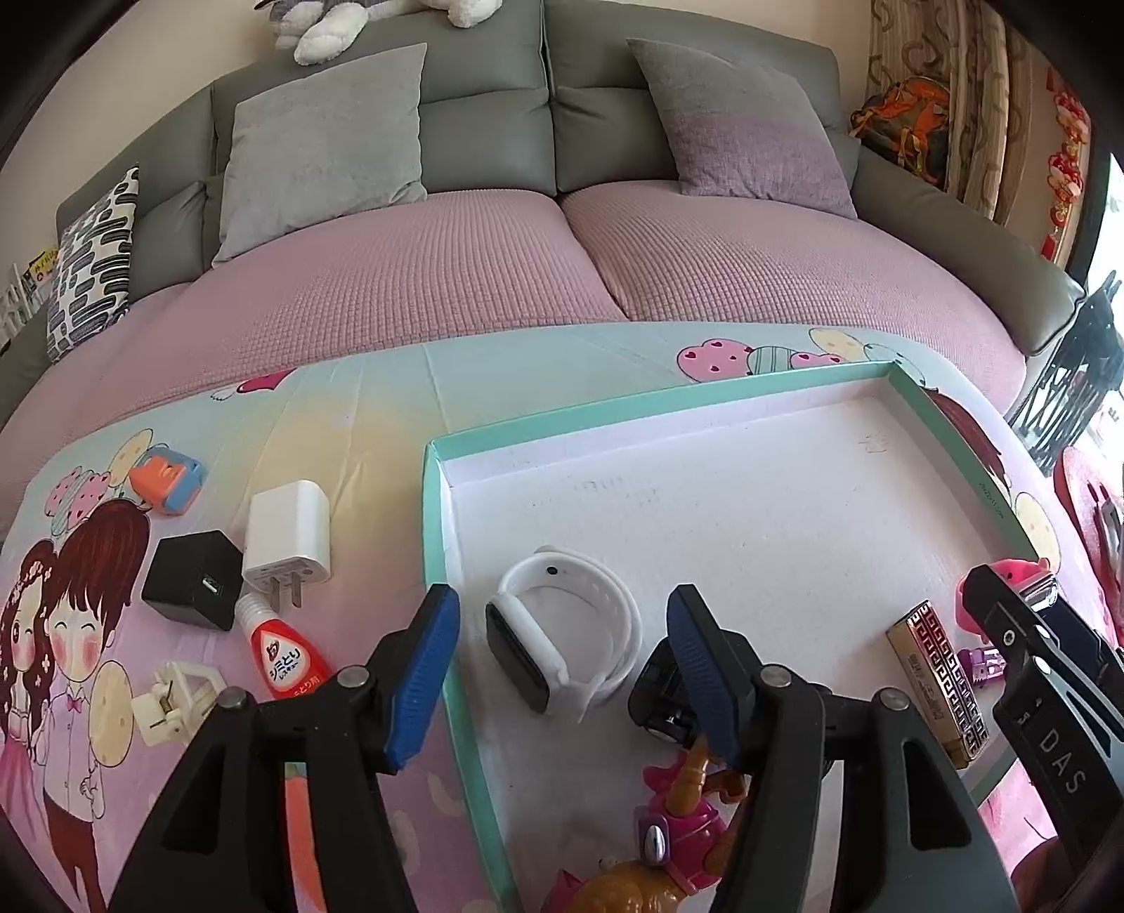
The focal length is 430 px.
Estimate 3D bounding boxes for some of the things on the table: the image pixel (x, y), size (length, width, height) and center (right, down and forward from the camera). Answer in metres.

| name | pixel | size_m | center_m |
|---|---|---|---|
| white power adapter | [287, 545] | [0.049, 0.043, 0.022] | [-0.124, 0.039, 0.165] |

